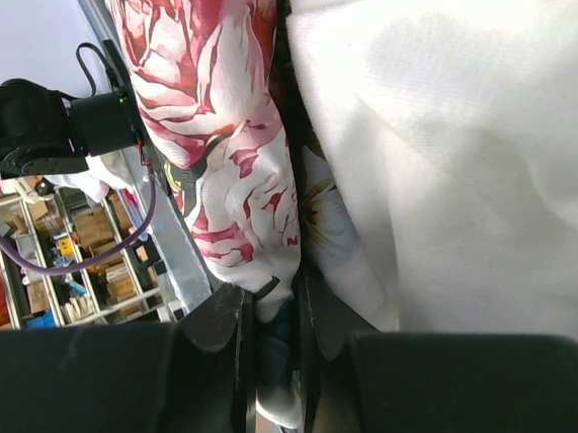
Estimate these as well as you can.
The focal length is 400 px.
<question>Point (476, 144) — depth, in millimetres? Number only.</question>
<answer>76</answer>
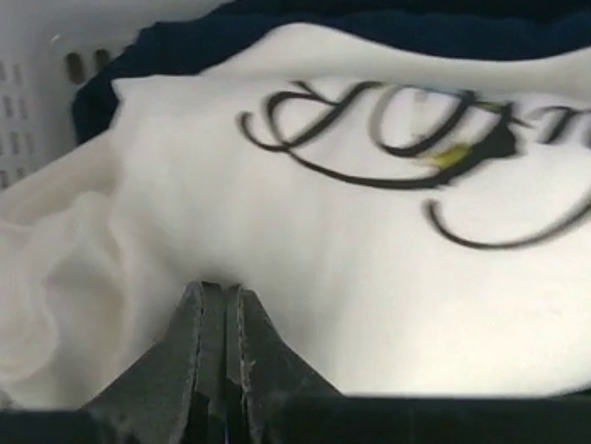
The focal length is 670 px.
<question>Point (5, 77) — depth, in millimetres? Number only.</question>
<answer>178</answer>
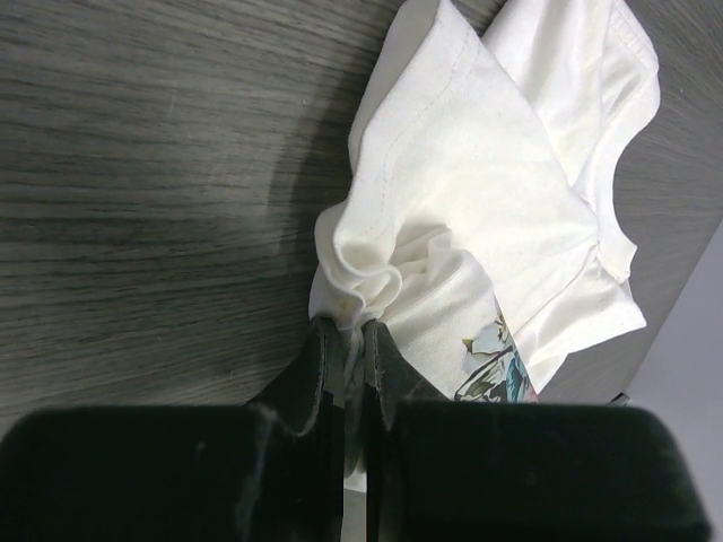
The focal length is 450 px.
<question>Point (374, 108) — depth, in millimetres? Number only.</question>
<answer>129</answer>
